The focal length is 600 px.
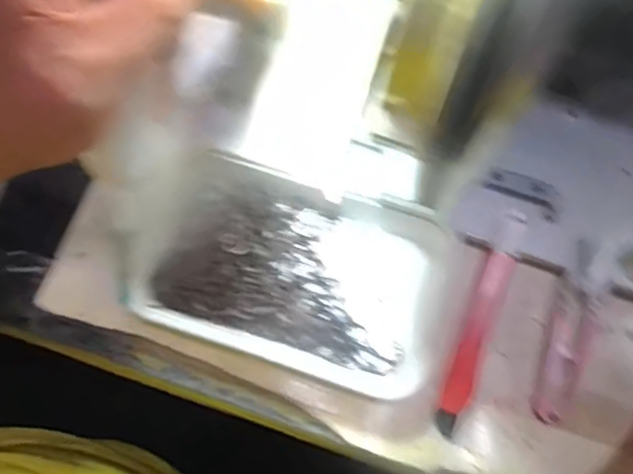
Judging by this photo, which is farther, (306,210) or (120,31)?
(306,210)

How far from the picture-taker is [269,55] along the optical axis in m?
0.347

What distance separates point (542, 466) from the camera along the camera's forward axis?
0.323 m

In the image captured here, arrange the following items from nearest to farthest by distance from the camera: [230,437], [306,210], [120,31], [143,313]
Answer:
[120,31] → [143,313] → [306,210] → [230,437]

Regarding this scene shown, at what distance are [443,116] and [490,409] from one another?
193mm

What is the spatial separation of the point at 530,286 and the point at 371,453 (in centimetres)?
12.9

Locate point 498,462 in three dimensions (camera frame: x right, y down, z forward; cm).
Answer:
(9.8, 12.1, 32.3)

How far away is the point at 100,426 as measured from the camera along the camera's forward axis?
1.581 feet

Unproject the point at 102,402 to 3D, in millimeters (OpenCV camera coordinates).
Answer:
(-175, 135, 489)

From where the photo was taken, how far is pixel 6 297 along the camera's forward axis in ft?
1.135

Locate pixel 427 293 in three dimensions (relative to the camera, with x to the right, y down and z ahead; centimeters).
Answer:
(6.3, 3.2, 34.2)

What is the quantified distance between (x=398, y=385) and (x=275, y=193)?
13.2 centimetres

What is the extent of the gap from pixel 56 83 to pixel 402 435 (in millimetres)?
245

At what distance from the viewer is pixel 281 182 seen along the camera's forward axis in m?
0.360

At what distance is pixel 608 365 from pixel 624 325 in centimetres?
3.3

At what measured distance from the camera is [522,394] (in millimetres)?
334

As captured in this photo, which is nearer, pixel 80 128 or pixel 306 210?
pixel 80 128

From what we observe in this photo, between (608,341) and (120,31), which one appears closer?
(120,31)

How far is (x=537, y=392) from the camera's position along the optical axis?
335mm

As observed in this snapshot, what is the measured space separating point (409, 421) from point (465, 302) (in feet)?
0.240

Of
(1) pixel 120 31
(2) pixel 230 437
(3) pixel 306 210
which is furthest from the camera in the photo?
(2) pixel 230 437

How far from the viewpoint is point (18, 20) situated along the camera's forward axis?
191 millimetres

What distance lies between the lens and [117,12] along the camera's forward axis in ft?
0.662
